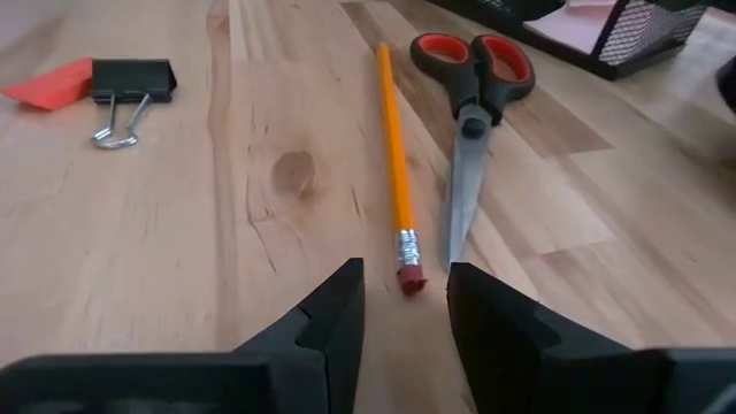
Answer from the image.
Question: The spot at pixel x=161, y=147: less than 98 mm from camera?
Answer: no

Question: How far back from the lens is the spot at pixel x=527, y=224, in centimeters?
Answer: approx. 13.1 cm

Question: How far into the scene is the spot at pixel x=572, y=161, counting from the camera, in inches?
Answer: approx. 6.4 in

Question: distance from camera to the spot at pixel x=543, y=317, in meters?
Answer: approx. 0.068 m

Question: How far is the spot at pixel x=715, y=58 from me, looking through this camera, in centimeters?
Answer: approx. 26.8 cm

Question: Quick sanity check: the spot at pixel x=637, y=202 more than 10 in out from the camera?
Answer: no

